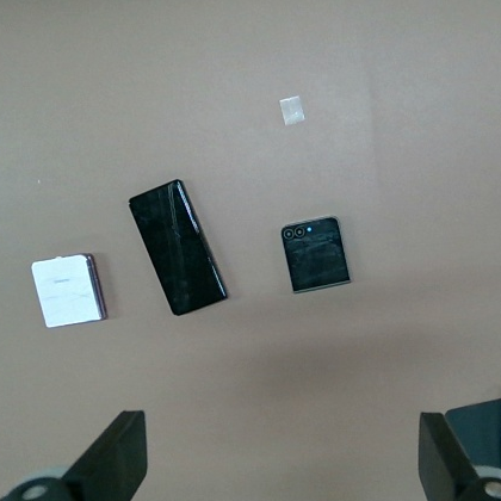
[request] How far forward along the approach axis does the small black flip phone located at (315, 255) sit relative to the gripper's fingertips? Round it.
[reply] 0.41 m in the pointing direction.
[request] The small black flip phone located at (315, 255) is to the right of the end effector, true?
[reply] yep
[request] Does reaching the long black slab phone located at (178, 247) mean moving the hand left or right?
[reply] Easy: left.
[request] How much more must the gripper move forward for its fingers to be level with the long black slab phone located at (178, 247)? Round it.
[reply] Approx. 0.41 m.
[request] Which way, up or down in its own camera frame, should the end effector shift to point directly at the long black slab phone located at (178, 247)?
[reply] Move the hand up.
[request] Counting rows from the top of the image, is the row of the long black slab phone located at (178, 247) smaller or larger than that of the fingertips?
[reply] The row number is smaller for the long black slab phone located at (178, 247).
